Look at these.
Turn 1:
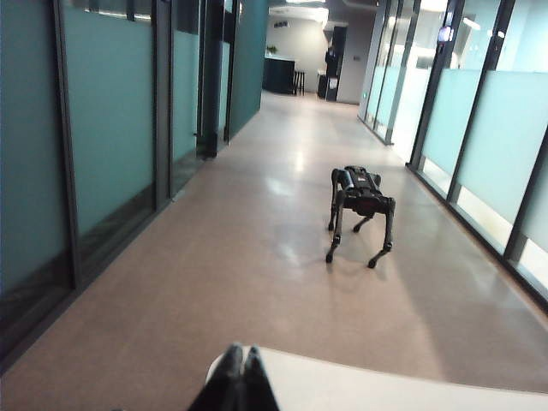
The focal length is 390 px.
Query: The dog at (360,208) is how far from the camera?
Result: around 7.6 feet
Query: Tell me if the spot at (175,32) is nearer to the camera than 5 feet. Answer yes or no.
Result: no
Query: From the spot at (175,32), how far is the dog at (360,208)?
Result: around 6.3 feet
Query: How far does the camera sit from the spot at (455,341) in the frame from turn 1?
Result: around 6.0 feet
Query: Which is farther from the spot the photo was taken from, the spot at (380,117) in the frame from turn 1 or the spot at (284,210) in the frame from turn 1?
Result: the spot at (380,117) in the frame from turn 1
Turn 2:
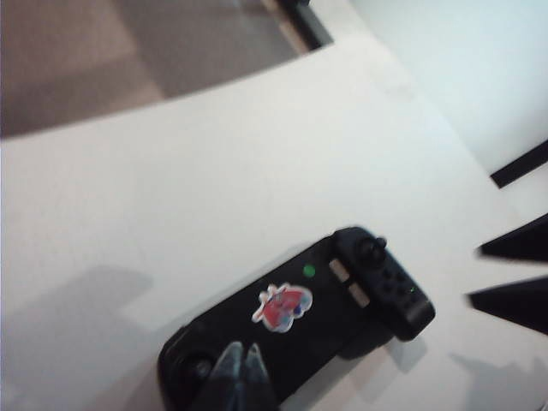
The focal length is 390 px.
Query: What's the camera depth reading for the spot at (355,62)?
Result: around 1.7 feet
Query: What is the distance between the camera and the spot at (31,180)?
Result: around 1.0 feet
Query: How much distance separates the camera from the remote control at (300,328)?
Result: around 1.0 feet
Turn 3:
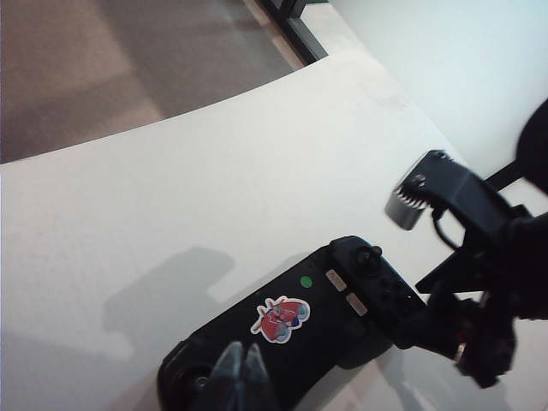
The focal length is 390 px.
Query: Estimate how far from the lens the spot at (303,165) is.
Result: around 1.4 feet
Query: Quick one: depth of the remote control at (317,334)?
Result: around 1.0 feet
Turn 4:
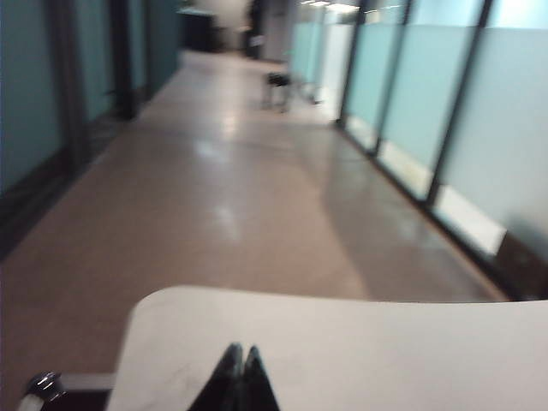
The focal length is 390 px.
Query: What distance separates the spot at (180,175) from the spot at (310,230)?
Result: around 3.8 feet
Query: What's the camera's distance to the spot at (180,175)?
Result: around 9.7 feet
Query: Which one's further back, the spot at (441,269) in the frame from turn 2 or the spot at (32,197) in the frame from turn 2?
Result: the spot at (441,269) in the frame from turn 2
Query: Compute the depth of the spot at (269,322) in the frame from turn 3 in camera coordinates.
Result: around 1.0 feet
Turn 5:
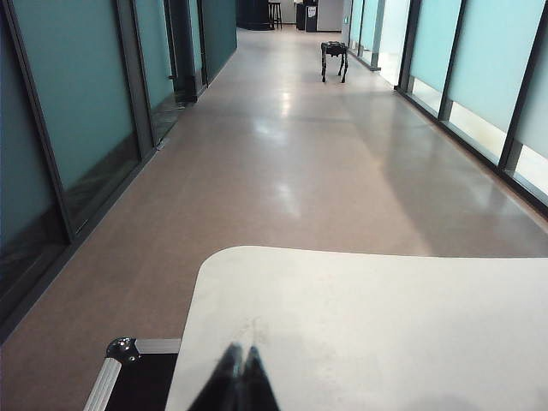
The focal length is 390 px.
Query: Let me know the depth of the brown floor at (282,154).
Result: around 9.7 feet
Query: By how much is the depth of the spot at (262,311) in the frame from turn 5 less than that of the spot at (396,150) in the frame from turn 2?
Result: 0.4 feet
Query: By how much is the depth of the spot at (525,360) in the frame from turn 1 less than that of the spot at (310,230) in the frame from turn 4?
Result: 2.0 feet
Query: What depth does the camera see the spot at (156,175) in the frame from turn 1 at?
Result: around 9.4 feet
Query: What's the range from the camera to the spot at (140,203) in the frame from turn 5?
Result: around 7.6 feet
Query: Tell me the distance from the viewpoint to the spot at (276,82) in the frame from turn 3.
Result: around 1.5 feet
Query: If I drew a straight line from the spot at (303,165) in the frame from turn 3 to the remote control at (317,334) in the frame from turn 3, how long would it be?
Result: around 0.6 feet
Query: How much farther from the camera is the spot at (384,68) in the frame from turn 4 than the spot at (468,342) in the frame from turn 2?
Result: 10.0 feet
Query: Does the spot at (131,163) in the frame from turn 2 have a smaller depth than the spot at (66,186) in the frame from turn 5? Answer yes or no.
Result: yes
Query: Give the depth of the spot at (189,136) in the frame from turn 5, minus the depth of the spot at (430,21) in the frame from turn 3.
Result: 6.9 feet
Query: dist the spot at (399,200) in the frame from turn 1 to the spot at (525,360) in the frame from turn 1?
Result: around 6.7 feet
